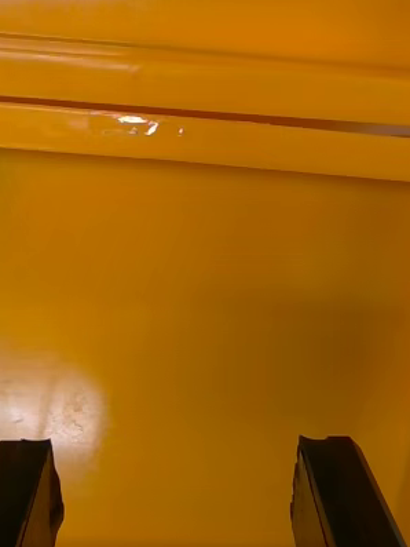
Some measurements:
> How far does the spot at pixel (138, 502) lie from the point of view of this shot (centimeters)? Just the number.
31.1
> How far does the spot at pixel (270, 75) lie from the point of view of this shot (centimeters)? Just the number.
16.9
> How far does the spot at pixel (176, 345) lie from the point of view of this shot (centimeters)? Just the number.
27.6
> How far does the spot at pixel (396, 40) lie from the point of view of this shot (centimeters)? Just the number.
22.9
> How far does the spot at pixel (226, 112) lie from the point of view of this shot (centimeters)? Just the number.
17.3
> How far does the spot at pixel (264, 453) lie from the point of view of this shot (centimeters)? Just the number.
30.6
